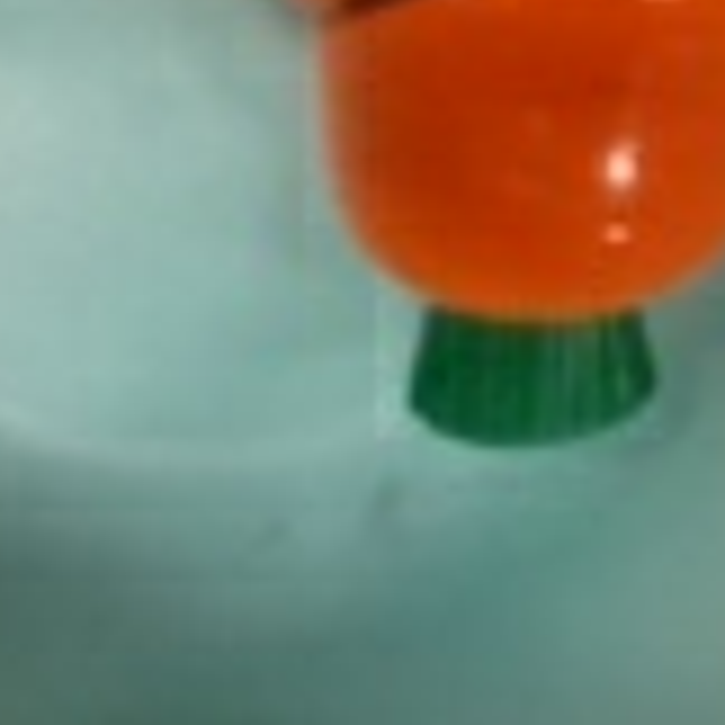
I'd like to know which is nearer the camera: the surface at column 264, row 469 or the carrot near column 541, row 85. carrot near column 541, row 85
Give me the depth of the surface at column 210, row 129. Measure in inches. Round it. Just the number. 5
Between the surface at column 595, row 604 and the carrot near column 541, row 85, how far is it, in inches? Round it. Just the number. 2
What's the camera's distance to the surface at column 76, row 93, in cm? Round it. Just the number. 12
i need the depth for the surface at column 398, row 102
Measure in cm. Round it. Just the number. 10
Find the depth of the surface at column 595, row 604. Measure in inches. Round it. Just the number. 5
